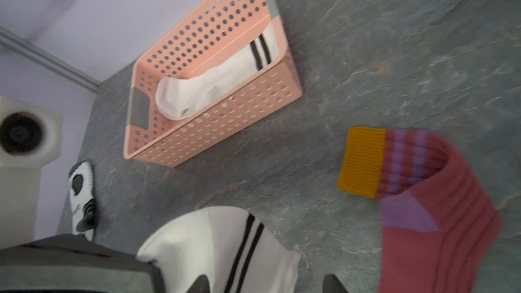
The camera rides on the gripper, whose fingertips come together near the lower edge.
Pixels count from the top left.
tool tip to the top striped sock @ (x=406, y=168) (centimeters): 20.0
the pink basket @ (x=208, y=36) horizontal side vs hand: left
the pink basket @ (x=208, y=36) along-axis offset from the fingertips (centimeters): 39.8
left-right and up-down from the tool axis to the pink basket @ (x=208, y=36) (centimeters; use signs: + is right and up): -10.3, 8.3
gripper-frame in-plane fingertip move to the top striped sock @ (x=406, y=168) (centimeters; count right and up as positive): 14.0, -2.5
